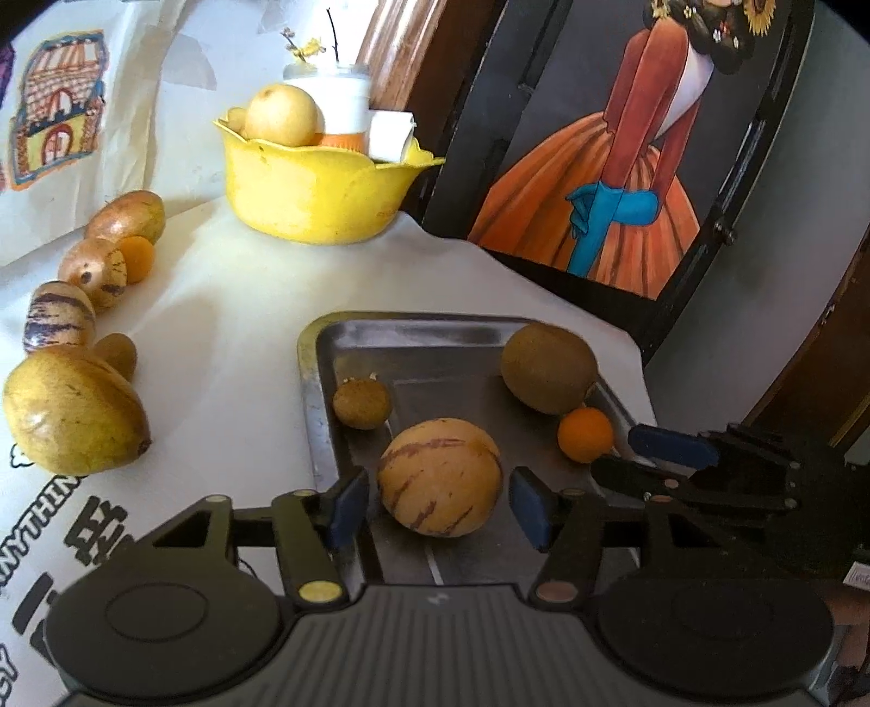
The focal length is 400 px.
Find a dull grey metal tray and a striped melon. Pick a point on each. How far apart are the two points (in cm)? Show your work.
Dull grey metal tray: at (316, 380), depth ≈ 20.3 cm
Striped melon: at (439, 476), depth ≈ 14.6 cm
Difference in the image plane ≈ 7.2 cm
Depth difference = 20.3 − 14.6 = 5.7 cm
Straight-line distance = √(difference in the image plane² + depth difference²) = √(7.2² + 5.7²) = 9.2 cm
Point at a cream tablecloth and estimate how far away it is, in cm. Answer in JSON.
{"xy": [218, 304], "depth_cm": 23.5}
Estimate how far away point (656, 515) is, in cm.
8.3
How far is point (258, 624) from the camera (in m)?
0.047
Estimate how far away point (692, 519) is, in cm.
7.8
